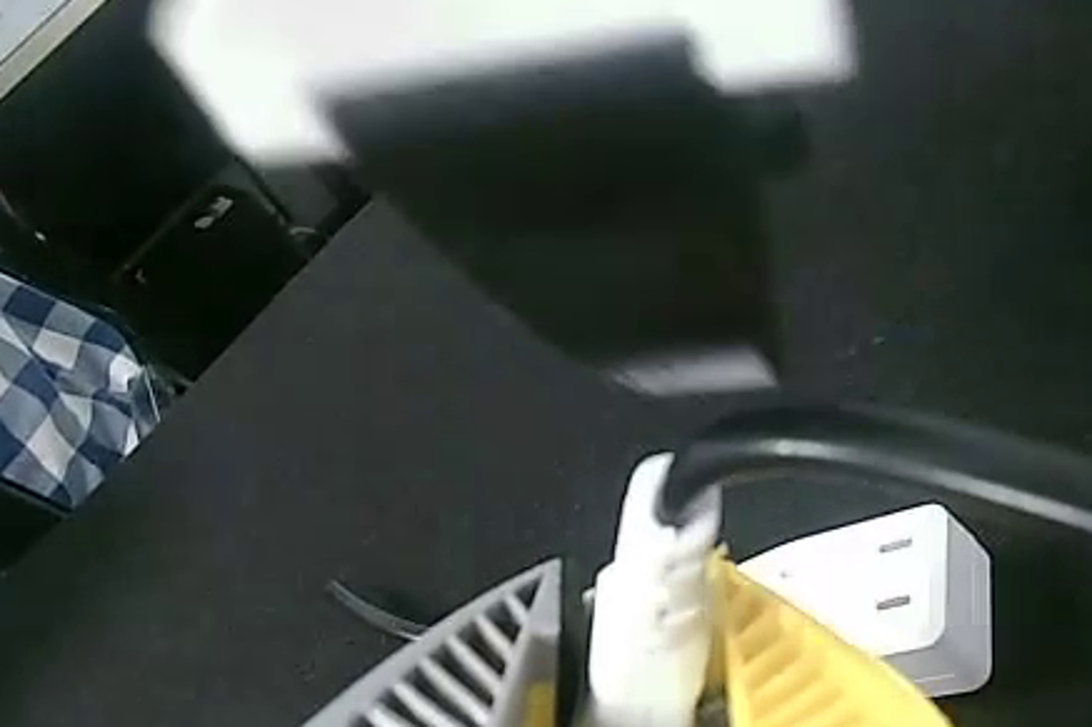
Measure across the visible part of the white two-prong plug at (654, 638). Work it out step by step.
Physical size ≈ 1.2 cm
Edges: (587, 634), (710, 643)
Size in the image = sqrt((710 - 587)^2 + (643 - 634)^2) = 123 px
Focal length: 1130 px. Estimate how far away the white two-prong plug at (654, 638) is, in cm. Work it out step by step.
Distance = focal length * physical size / size in the image = 1130 * 1.2 / 123 = 11.0 cm
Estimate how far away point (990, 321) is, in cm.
25.7
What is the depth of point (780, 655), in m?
0.11
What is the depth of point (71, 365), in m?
0.80
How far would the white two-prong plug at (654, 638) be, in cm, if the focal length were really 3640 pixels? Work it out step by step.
Distance = focal length * physical size / size in the image = 3640 * 1.2 / 123 = 35.5 cm
